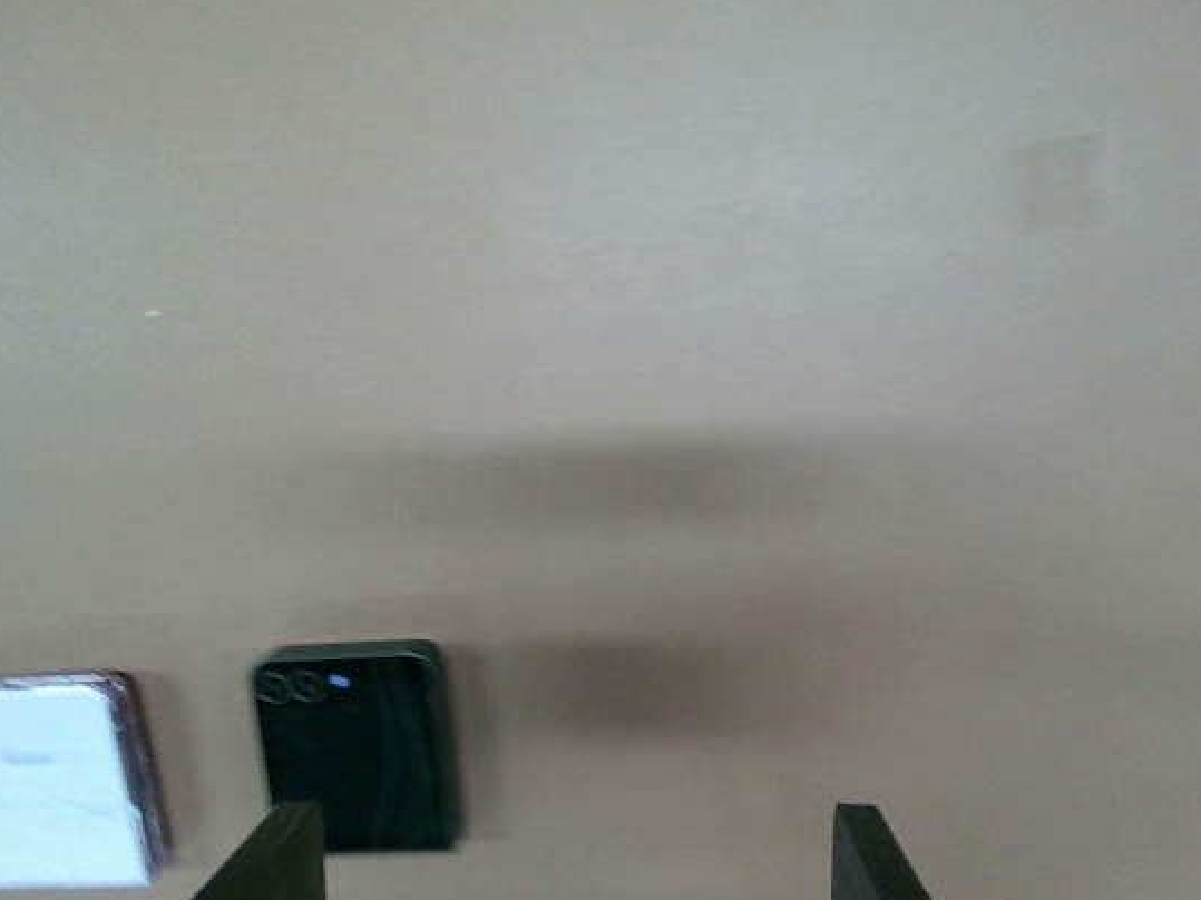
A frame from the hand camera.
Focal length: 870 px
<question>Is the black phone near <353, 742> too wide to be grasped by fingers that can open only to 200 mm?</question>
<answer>no</answer>
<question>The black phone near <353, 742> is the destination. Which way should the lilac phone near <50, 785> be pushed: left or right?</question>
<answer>right</answer>
